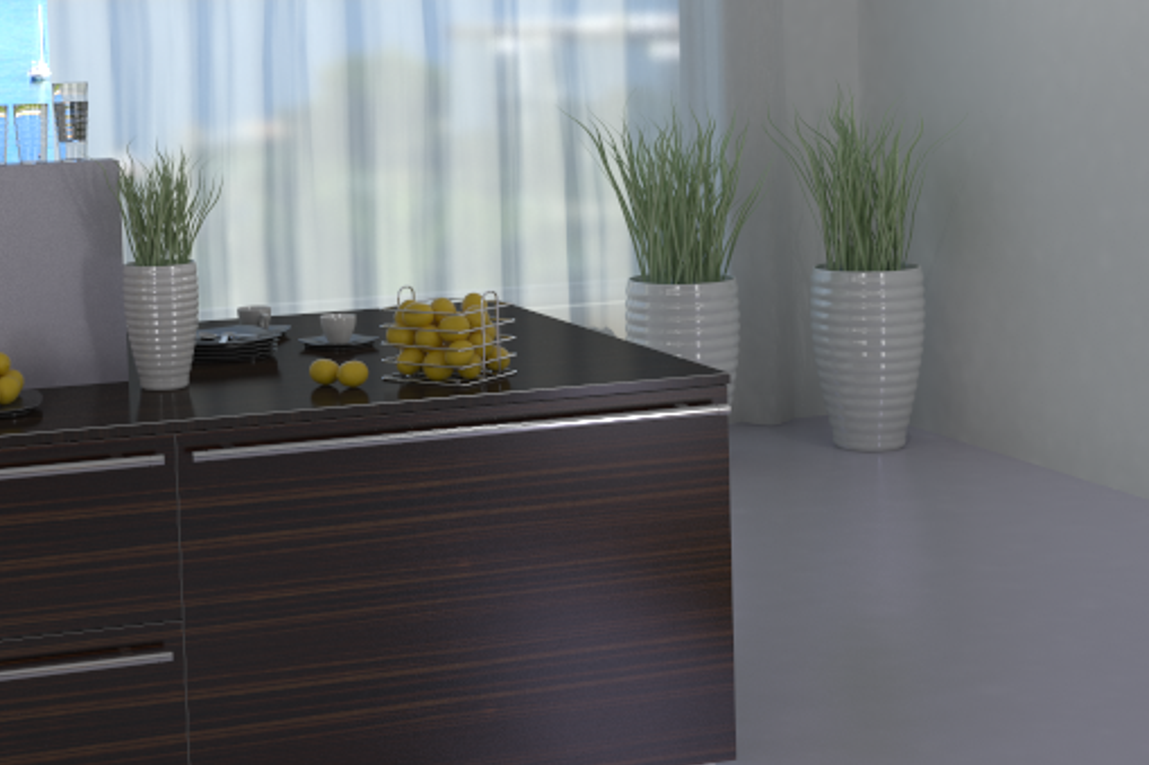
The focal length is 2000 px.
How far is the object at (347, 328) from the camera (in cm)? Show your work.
Edge pixels: (298, 339), (380, 337)
Real size ~ 18.0 cm
Size in pixels = sqrt((380 - 298)**2 + (339 - 337)**2) = 82 px
Distance from the camera = focal length * real size / size in pixels = 2000 * 18.0 / 82 = 439.0 cm
